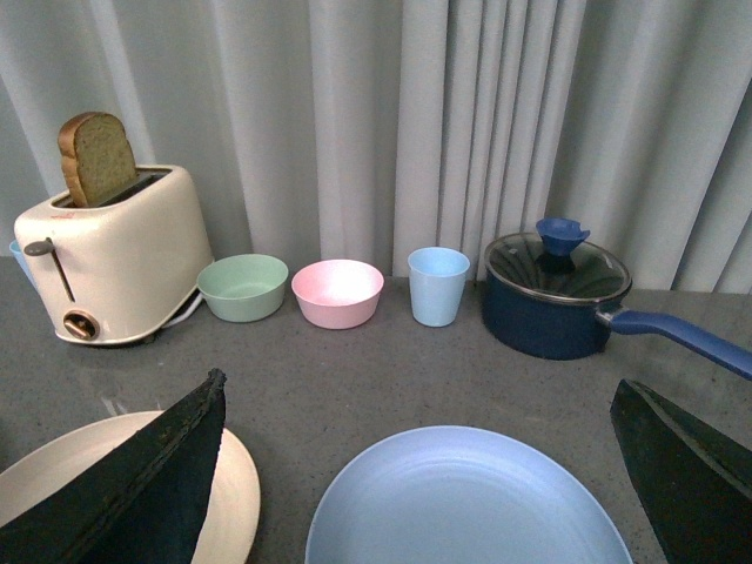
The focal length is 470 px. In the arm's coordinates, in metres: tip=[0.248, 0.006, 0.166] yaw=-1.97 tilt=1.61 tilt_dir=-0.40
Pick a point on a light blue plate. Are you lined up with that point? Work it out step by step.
Light blue plate: at (435, 494)
Where the gripper would land, going straight down: below the picture
Error right in the picture ≈ 0.032 m
Error up in the picture ≈ 0.181 m
Picture right, in the arm's axes = (cos(yaw), sin(yaw)) = (cos(-1.97), sin(-1.97)) = (-0.389, -0.921)
Picture up, in the arm's axes = (-sin(yaw), cos(yaw)) = (0.921, -0.389)
Move = error right · picture right + error up · picture up = 0.032 · (-0.389, -0.921) + 0.181 · (0.921, -0.389) = (0.154, -0.100) m
Target = tip + move = (0.248, 0.006) + (0.154, -0.100) = (0.402, -0.094) m
Distance to move = √(0.154² + (-0.100)²) = 0.184 m
Lined up (within 0.02 m)? 0.184 ≥ 0.02, so no
